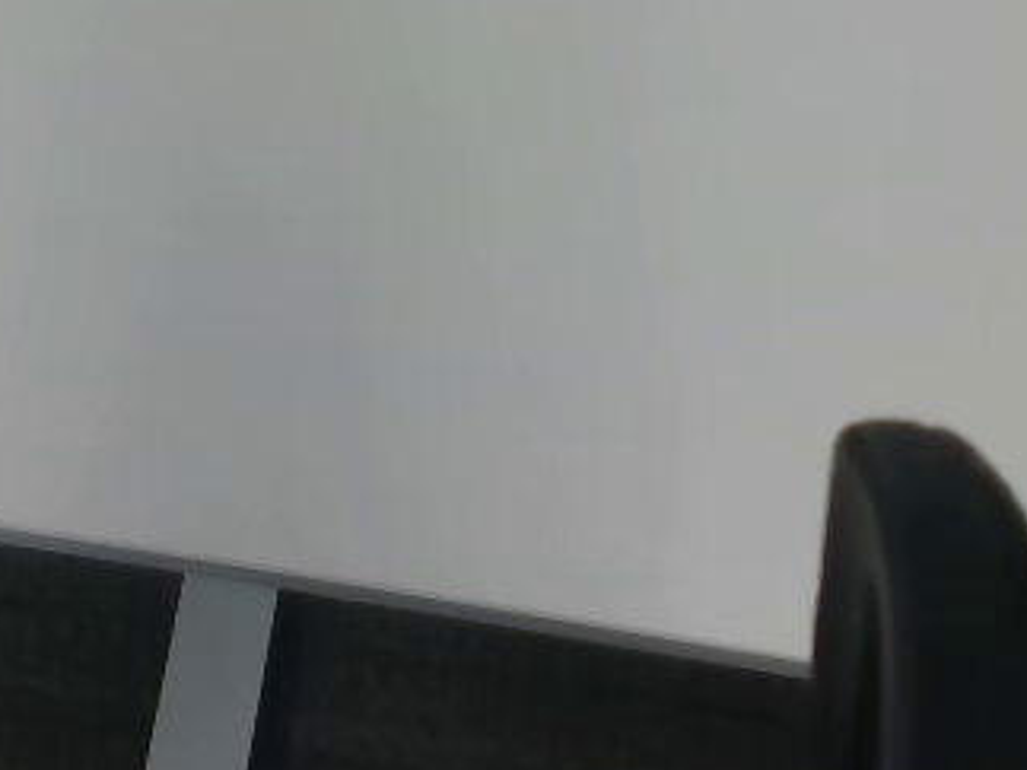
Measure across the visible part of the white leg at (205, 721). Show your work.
Physical size ≈ 5.7 cm
Opposite edges: (156, 712), (253, 730)
Size in pixels = sqrt((253 - 156)^2 + (730 - 712)^2) = 99 px
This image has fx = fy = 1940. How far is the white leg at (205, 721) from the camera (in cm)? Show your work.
Distance from the camera = focal length * physical size / size in pixels = 1940 * 5.7 / 99 = 111.7 cm
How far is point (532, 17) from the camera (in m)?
0.541
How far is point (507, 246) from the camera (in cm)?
51.0
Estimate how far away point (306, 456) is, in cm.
48.6
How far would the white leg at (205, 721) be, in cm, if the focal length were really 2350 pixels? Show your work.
Distance from the camera = focal length * physical size / size in pixels = 2350 * 5.7 / 99 = 135.3 cm
